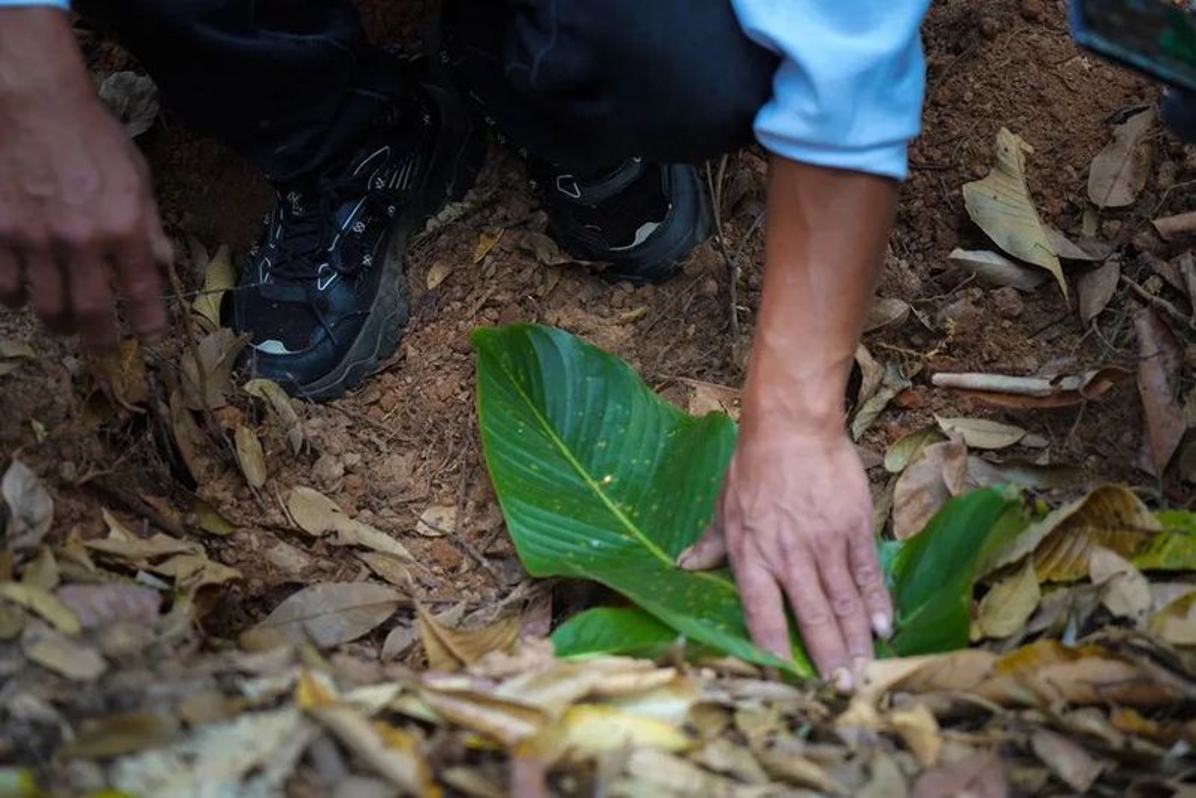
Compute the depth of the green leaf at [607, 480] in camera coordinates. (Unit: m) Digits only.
1.210
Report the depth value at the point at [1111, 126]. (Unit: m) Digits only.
1.376
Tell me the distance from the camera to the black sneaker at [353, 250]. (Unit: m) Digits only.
1.373
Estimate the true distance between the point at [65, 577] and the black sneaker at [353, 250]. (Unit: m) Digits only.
0.386
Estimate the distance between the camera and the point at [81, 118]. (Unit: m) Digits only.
1.012
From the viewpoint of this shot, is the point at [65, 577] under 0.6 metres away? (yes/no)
no
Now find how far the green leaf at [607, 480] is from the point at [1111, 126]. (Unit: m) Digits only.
0.462
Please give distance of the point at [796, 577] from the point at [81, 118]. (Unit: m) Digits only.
0.461
